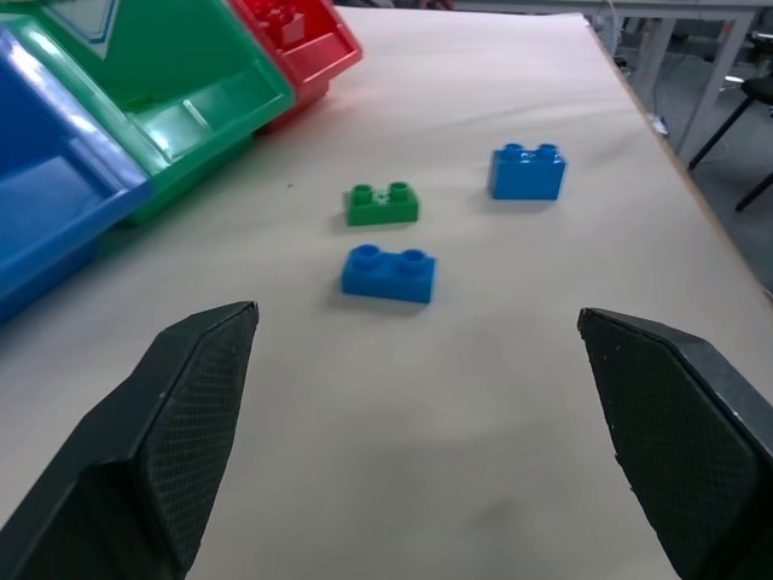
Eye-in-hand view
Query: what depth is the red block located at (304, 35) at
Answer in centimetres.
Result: ~32.1 cm.
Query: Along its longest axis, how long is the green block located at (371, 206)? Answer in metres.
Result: ~0.032 m.
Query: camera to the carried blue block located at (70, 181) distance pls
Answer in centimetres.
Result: ~15.0 cm.
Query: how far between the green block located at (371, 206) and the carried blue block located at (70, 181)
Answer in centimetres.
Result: ~11.1 cm.
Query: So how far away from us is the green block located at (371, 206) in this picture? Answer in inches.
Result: ~8.2 in.
